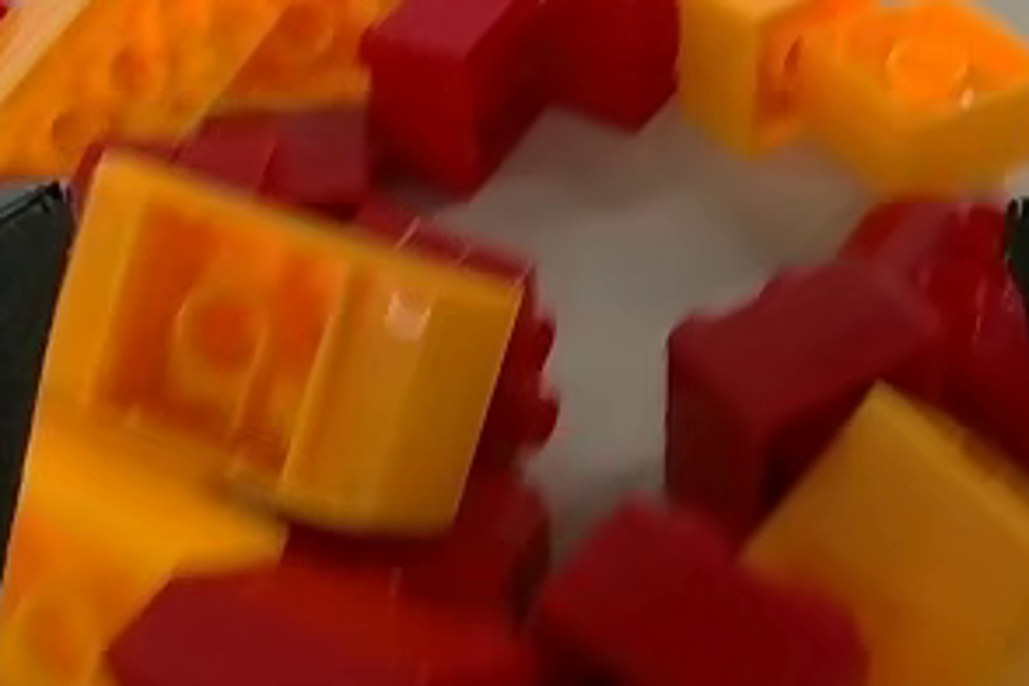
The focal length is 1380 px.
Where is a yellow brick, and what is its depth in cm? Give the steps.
Pixel: (288, 337)
Opposite edges: (239, 504), (311, 219)
Span in pixels = √((311 − 239)² + (504 − 219)²) = 294 px
Real span ≈ 3.3 cm
Distance from the camera = focal length × real span / span in pixels = 1380 × 3.3 / 294 = 15.5 cm
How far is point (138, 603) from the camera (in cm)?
14.0
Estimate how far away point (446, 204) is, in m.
0.234
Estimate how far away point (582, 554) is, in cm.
14.1
